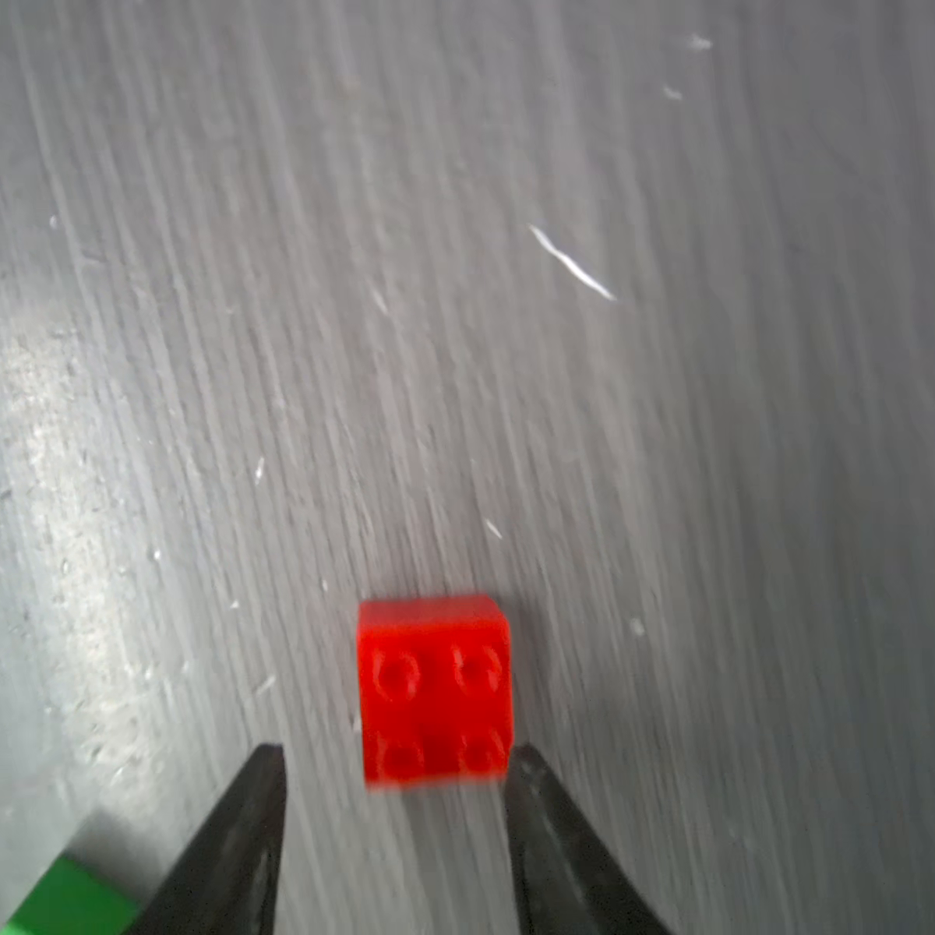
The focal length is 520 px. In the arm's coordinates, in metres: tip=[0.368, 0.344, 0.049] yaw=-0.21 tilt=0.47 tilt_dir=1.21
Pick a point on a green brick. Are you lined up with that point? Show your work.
Green brick: pixel (68, 904)
Going straight down, the gripper lands at: (414, 746)
Gap right in the image ≈ -0.074 m
Gap up in the image ≈ -0.039 m
Image right, in the arm's axes = (cos(yaw), sin(yaw)) = (cos(-0.21), sin(-0.21)) = (0.978, -0.208)
Image up, in the arm's axes = (-sin(yaw), cos(yaw)) = (0.208, 0.978)
Move = gap right · image right + gap up · image up = -0.074 · (0.978, -0.208) + (-0.039) · (0.208, 0.978) = (-0.080, -0.023) m
Goal = tip + move = (0.368, 0.344) + (-0.080, -0.023) = (0.288, 0.321) m
Distance to move = √((-0.080)² + (-0.023)²) = 0.083 m
Lined up (within 0.02 m)? 0.083 ≥ 0.02, so no
